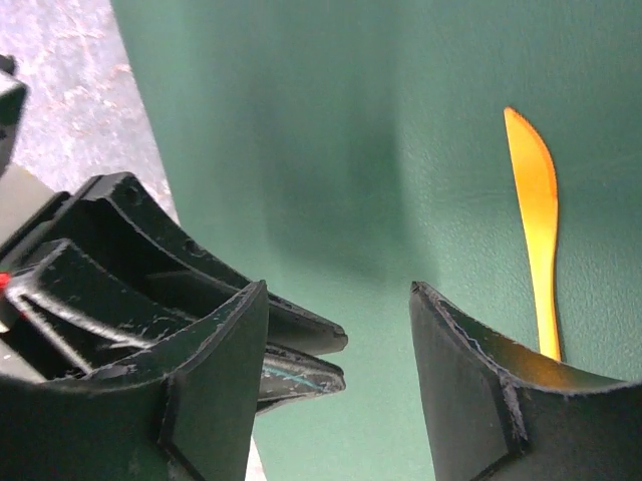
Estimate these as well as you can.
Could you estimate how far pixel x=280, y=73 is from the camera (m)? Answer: About 0.225 meters from the camera.
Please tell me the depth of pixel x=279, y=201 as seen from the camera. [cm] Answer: Somewhere near 25.3 centimeters.
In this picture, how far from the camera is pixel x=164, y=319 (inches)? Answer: The camera is 6.4 inches from pixel x=164, y=319.
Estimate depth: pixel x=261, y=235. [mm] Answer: Looks like 272 millimeters.
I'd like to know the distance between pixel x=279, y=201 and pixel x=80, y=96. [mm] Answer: Straight line: 213 millimeters.
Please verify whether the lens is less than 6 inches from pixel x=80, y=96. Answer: Nope
